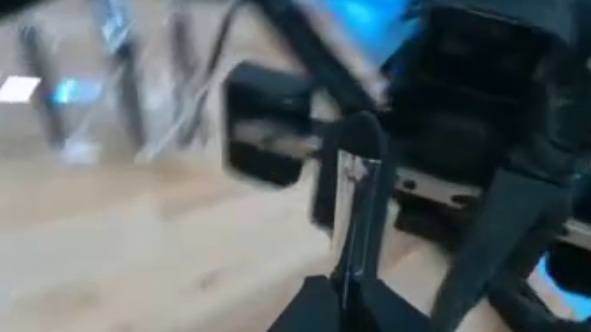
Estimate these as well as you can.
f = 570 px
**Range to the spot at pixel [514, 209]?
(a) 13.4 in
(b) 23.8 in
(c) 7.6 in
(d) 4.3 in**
(c)

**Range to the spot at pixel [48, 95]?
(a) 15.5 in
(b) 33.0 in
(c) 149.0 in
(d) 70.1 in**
(a)

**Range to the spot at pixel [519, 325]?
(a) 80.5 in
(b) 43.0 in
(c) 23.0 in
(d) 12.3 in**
(c)

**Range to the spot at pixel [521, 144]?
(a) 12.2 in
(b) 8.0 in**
(b)

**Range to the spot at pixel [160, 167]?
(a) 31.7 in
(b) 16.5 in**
(b)

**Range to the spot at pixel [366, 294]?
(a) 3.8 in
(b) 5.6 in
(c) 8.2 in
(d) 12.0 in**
(a)

